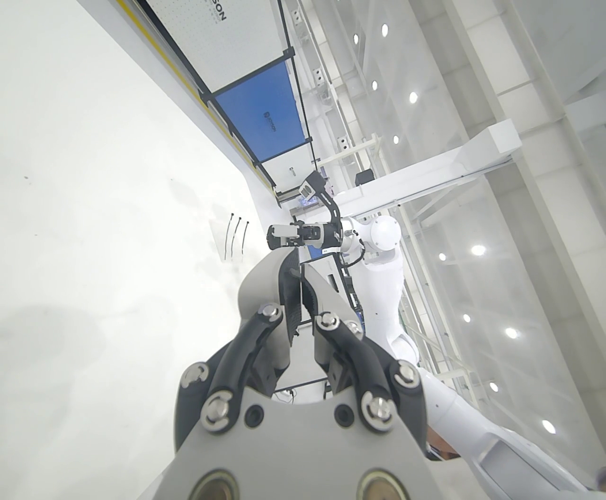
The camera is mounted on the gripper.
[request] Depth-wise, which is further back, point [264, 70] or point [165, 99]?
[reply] Point [264, 70].
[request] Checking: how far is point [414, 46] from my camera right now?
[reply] 3.05 m.
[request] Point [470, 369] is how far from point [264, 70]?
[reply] 5.53 m.
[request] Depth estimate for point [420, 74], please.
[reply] 3.11 m.
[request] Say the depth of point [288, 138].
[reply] 2.91 m.
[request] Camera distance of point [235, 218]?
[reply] 0.59 m.
